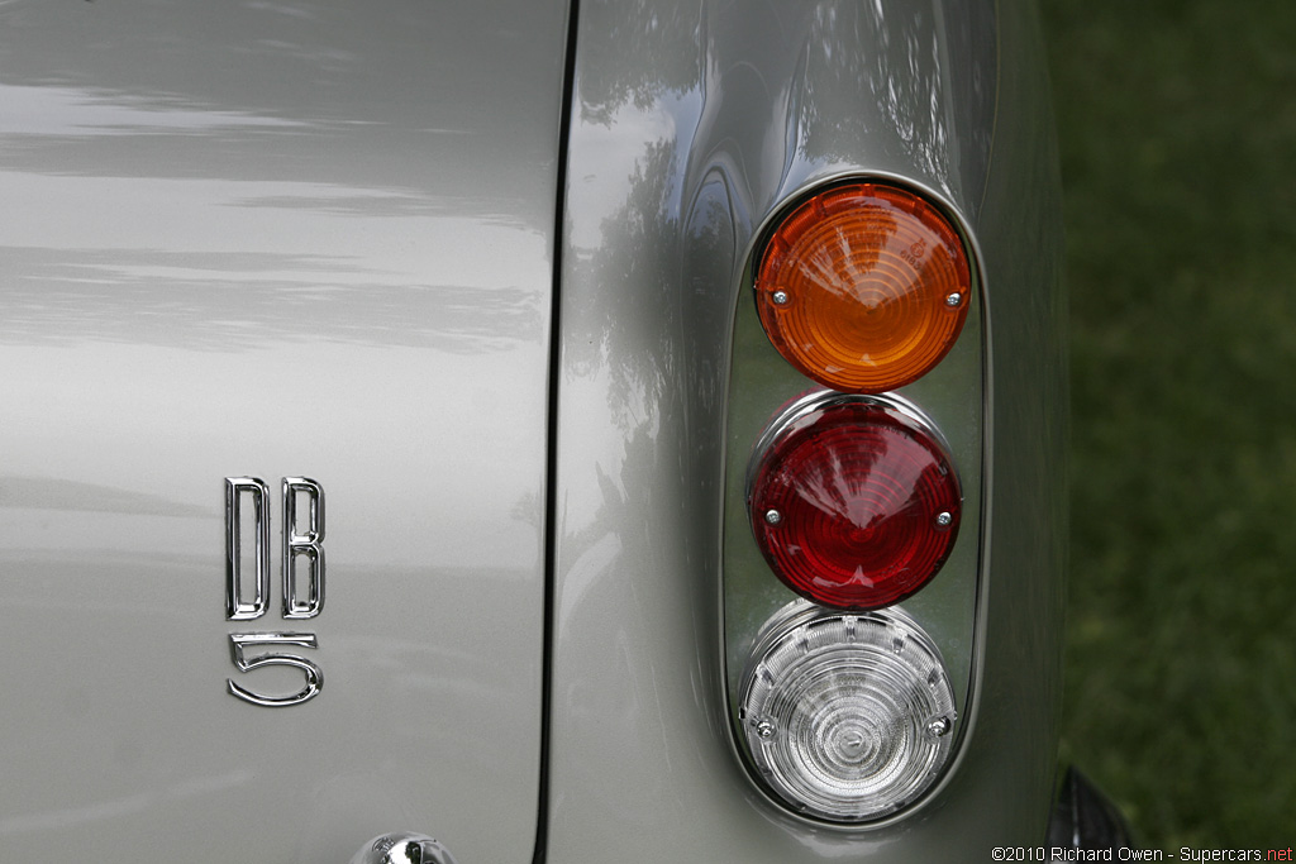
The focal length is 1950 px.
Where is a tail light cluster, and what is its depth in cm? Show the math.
Position in the image: (851, 502)
Edge pixels: (841, 824), (866, 181)
Apparent size = sqrt((866 - 841)^2 + (824 - 181)^2) = 643 px
True size ≈ 21.5 cm
Depth = focal length * true size / apparent size = 1950 * 21.5 / 643 = 65.2 cm
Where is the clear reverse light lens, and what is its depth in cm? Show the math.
Position in the image: (847, 711)
Edge pixels: (787, 607), (904, 805)
Apparent size = sqrt((904 - 787)^2 + (805 - 607)^2) = 230 px
True size ≈ 7.7 cm
Depth = focal length * true size / apparent size = 1950 * 7.7 / 230 = 65.3 cm
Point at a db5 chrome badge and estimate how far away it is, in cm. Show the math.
Position in the image: (290, 578)
Edge pixels: (272, 707), (282, 480)
Apparent size = sqrt((282 - 272)^2 + (707 - 480)^2) = 227 px
True size ≈ 7.5 cm
Depth = focal length * true size / apparent size = 1950 * 7.5 / 227 = 64.4 cm
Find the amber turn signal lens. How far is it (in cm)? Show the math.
Position in the image: (865, 286)
Edge pixels: (758, 305), (968, 271)
Apparent size = sqrt((968 - 758)^2 + (305 - 271)^2) = 213 px
True size ≈ 7.0 cm
Depth = focal length * true size / apparent size = 1950 * 7.0 / 213 = 64.1 cm
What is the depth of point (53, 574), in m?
0.644
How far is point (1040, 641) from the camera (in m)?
0.683
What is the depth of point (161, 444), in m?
0.641
